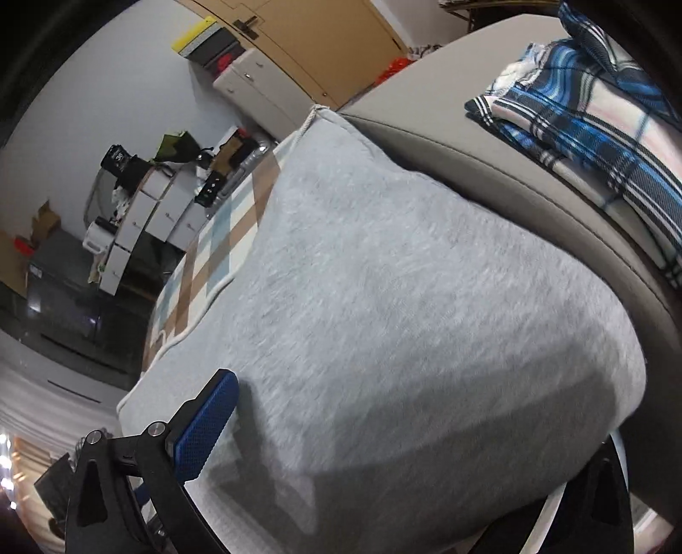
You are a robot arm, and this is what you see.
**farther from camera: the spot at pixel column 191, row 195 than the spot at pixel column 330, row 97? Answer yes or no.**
No

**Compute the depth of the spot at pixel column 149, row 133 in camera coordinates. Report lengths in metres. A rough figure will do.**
1.2

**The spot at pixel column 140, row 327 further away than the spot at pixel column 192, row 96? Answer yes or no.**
Yes

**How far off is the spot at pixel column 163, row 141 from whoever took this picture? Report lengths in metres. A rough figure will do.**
1.1

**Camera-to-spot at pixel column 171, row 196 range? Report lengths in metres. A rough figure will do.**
1.2

